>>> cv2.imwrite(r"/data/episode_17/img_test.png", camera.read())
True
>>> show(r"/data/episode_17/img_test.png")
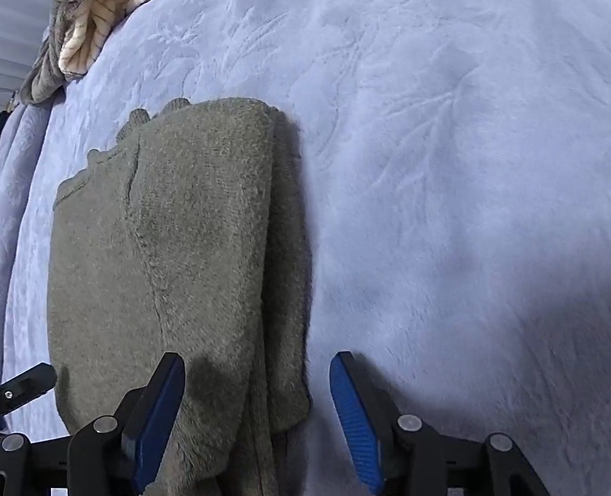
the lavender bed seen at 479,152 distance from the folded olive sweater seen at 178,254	13.1 centimeters
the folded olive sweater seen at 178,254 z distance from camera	14.2 centimeters
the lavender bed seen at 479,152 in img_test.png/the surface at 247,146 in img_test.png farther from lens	The surface at 247,146 in img_test.png
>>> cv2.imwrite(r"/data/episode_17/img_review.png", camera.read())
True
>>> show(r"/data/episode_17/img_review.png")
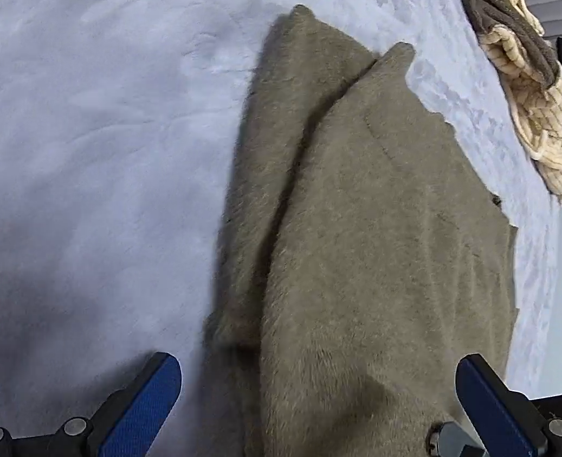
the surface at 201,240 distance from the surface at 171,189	2.4 centimeters
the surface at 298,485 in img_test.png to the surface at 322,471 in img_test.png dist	1.6 centimeters
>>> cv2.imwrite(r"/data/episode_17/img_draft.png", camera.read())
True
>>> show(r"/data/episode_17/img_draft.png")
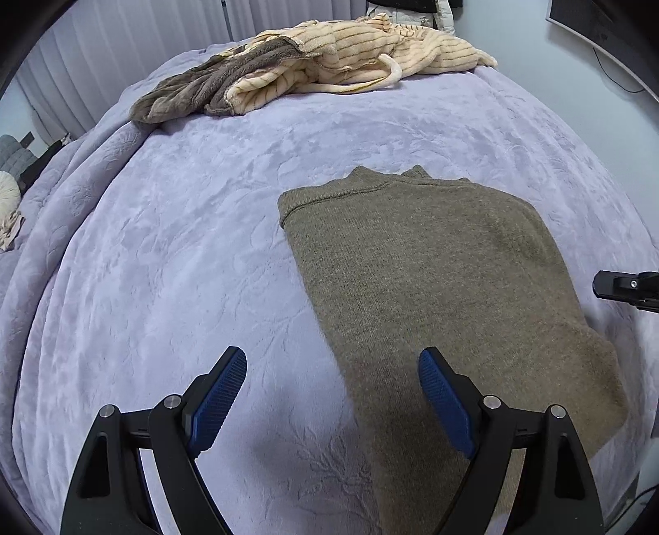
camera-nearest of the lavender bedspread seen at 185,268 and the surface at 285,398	The surface at 285,398
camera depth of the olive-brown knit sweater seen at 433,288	14.9 centimeters
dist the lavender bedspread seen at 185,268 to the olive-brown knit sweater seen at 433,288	20.9 centimeters
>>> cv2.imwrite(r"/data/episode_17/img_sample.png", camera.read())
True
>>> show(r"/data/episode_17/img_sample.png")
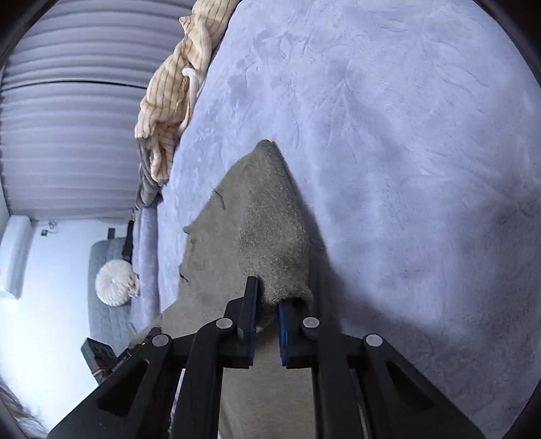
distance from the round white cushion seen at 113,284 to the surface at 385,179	164.9 centimeters
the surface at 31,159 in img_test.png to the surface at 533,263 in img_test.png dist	77.9 centimeters
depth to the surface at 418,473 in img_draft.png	9.0 centimeters
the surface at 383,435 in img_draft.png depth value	10.4 centimeters
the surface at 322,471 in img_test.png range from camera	11.6 centimeters
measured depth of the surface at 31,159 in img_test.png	49.7 centimeters
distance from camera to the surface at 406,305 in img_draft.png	14.4 centimeters
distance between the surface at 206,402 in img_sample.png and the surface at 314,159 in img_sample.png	14.4 centimeters
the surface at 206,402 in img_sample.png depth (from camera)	4.1 centimeters
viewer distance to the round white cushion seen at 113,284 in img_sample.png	119.0 centimeters
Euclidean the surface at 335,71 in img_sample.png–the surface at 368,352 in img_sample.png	16.5 centimeters
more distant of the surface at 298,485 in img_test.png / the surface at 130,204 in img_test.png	The surface at 130,204 in img_test.png
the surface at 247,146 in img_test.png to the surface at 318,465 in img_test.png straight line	13.9 centimeters
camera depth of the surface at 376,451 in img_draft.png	10.3 centimeters
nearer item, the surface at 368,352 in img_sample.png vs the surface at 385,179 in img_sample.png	The surface at 368,352 in img_sample.png
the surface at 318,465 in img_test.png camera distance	11.8 centimeters
